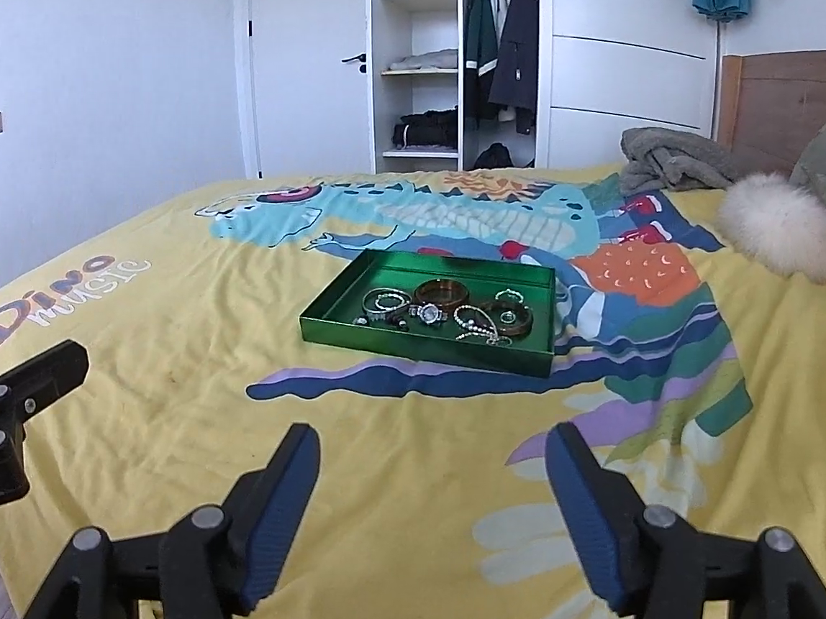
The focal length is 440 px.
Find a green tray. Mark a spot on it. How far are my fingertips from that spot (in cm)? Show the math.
Where the fingertips would meet: at (437, 432), depth ≈ 12.9 cm
Green tray: at (411, 342), depth ≈ 49.3 cm
Forward = object depth − fingertip depth = 49.3 − 12.9 = 36.4 cm
Right of the fingertips ≈ -2.6 cm
Down from the fingertips ≈ -0.2 cm
Distance = √(forward² + right² + down²) = √(36.4² + (-2.6)² + (-0.2)²) = 36.5 cm
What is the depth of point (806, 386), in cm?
26.2
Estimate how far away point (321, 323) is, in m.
0.514
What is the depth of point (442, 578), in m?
0.266
